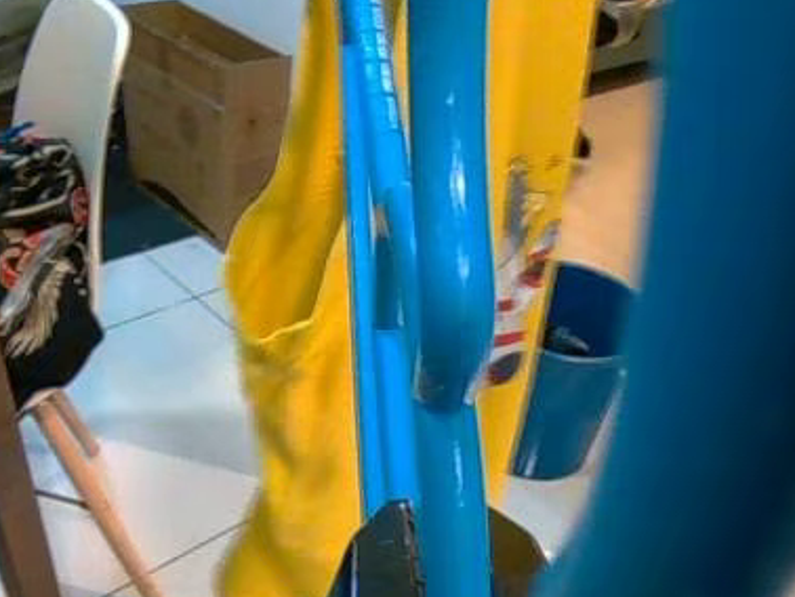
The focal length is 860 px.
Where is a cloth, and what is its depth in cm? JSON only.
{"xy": [30, 179], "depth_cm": 86.0}
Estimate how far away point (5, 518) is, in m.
0.782
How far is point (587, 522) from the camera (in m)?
0.062
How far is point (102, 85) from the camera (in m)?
0.831
